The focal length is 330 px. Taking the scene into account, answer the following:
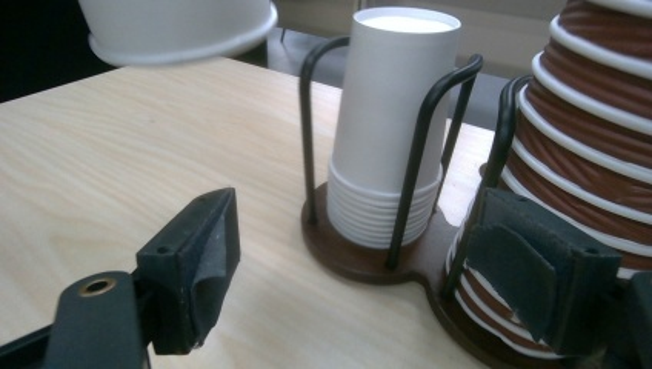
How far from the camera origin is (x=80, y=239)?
0.243 meters

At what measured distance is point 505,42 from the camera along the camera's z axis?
129.6 centimetres

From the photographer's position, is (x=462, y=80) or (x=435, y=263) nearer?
(x=462, y=80)

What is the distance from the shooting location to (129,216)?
0.262 m

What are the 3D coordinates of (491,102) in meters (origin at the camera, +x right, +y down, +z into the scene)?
(0.966, -0.485, 1.928)

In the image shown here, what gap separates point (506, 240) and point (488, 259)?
1.1cm

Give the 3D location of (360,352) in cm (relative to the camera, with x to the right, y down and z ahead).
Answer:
(2.0, 9.2, 18.3)

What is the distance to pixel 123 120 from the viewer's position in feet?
1.244

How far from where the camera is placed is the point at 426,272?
0.210 meters

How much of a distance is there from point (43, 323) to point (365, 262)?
193 millimetres

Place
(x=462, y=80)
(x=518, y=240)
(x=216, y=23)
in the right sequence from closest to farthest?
(x=518, y=240), (x=216, y=23), (x=462, y=80)

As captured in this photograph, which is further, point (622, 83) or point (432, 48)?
point (432, 48)

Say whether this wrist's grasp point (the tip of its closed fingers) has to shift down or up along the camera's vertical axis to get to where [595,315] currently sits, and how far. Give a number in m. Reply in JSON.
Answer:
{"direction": "down", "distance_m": 0.018}

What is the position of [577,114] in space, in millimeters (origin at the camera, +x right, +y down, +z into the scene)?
(84, -24, 110)

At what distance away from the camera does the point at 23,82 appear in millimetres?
936

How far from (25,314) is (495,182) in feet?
0.877

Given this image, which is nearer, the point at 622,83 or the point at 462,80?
the point at 622,83

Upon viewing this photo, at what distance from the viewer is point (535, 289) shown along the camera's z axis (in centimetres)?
7.4

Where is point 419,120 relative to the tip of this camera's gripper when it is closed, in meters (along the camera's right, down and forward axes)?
(0.034, -0.038, 0.040)

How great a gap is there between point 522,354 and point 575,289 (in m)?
0.133

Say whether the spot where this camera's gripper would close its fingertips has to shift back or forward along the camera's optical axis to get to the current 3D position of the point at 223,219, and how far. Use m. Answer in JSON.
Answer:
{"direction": "back", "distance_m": 0.026}

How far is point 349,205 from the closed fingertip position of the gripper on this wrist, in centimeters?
9.9

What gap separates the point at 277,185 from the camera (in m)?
0.294

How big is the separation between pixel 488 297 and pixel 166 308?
0.154 meters

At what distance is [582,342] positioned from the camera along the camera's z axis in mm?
68

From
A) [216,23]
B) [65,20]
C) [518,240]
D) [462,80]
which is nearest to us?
[518,240]

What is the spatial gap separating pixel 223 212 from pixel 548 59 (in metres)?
0.127
